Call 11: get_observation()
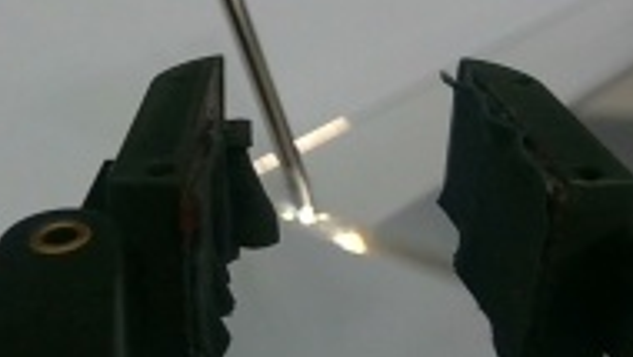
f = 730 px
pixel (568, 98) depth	0.248 m
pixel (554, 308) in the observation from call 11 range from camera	0.080 m
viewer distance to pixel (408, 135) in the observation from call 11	0.227 m
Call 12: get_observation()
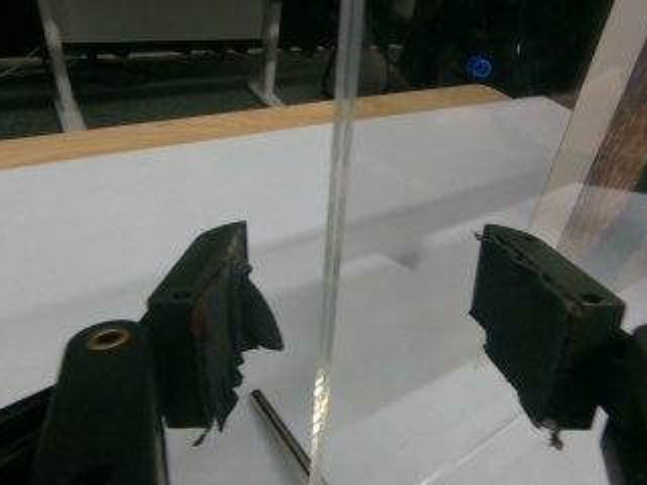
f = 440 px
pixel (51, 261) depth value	0.241 m
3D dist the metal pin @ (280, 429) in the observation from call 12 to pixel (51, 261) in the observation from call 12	0.157 m
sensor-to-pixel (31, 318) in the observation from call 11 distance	0.061 m
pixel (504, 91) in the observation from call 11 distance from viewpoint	0.093 m
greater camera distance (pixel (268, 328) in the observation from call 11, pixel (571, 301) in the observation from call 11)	pixel (268, 328) in the observation from call 11
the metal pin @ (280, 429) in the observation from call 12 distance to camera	0.192 m
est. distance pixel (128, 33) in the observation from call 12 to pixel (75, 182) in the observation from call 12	1.489 m
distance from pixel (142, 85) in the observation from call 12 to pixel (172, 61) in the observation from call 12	0.271 m
